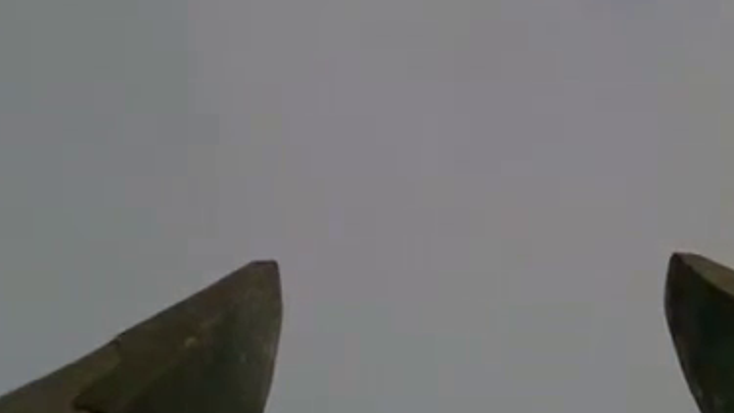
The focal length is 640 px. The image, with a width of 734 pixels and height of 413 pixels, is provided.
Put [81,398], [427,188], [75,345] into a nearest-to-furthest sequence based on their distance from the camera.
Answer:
[81,398] → [75,345] → [427,188]

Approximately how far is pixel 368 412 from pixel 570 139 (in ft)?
0.503

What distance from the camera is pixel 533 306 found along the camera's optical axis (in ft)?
0.854

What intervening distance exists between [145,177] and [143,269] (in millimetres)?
39

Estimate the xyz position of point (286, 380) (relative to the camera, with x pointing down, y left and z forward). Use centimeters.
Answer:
(6.4, 2.9, 23.9)

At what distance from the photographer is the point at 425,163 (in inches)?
11.05

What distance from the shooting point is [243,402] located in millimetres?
91

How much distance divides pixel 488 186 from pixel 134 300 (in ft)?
0.497

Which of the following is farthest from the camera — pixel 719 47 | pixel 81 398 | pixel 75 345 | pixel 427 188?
pixel 719 47

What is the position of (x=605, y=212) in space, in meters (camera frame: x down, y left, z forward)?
(0.003, -0.108, 0.281)

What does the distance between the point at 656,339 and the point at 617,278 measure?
1.14 inches

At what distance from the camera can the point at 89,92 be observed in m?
0.276

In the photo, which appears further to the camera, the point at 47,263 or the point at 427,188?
the point at 427,188

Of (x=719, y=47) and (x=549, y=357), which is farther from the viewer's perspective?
(x=719, y=47)

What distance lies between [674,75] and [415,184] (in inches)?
6.06

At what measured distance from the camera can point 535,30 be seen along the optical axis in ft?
1.041

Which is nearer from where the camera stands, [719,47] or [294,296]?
[294,296]

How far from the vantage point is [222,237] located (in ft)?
0.845

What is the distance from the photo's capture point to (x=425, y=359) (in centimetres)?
24.8

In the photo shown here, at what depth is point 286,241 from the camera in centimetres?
26.0

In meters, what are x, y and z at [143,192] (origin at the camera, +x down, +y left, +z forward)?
(-0.006, 0.089, 0.262)

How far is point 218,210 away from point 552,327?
5.67 inches

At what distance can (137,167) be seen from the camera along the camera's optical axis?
0.871 feet
